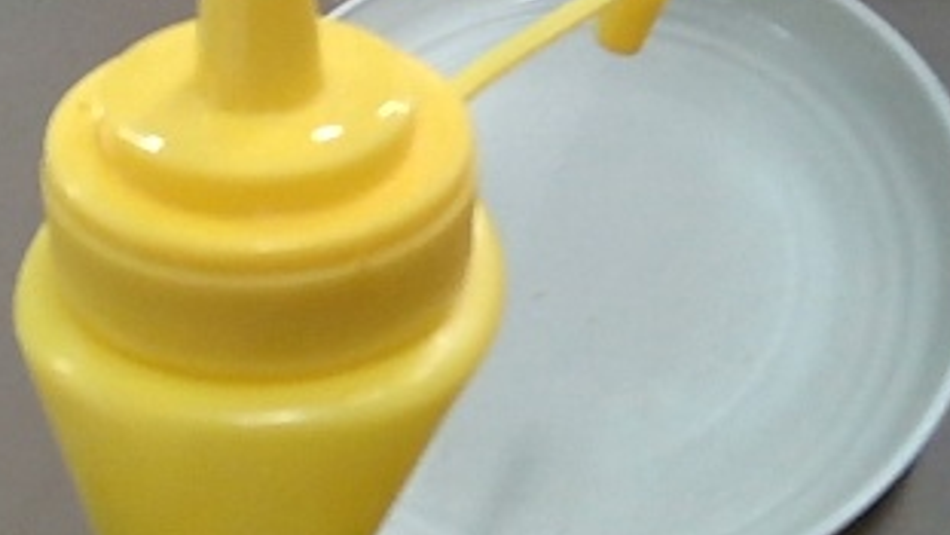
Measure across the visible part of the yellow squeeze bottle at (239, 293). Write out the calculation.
Real size ≈ 3.6 cm
Opposite edges: (45, 203), (457, 396)
Size in the image = √((457 − 45)² + (396 − 203)²) = 455 px
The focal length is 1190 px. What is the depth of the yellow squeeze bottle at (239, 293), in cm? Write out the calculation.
Distance from the camera = focal length × real size / size in the image = 1190 × 3.6 / 455 = 9.4 cm
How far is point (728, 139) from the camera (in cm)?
31.7
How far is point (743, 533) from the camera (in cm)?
24.6
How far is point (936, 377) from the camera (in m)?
0.249
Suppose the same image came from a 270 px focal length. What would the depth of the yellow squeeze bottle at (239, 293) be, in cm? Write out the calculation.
Distance from the camera = focal length × real size / size in the image = 270 × 3.6 / 455 = 2.1 cm
